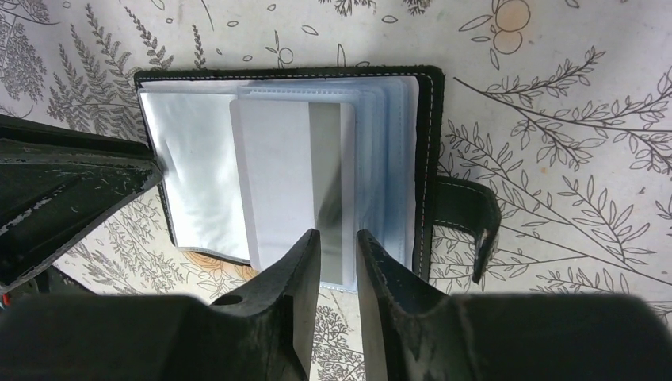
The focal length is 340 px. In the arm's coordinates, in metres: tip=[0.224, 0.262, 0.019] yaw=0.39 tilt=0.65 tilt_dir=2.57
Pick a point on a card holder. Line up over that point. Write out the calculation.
Card holder: at (451, 202)
Where the gripper would land: (340, 232)
Gap right in the picture ≈ 0.045 m
Gap up in the picture ≈ 0.017 m
Picture right, in the arm's axes = (cos(yaw), sin(yaw)) = (cos(0.39), sin(0.39)) = (0.925, 0.380)
Picture up, in the arm's axes = (-sin(yaw), cos(yaw)) = (-0.380, 0.925)
Move = gap right * picture right + gap up * picture up = 0.045 * (0.925, 0.380) + 0.017 * (-0.380, 0.925) = (0.035, 0.033) m
New position = tip + move = (0.224, 0.262) + (0.035, 0.033) = (0.259, 0.295) m
Length of the move = sqrt(0.035^2 + 0.033^2) = 0.048 m
Lined up to begin with (within 0.02 m)? 0.048 >= 0.02, so no
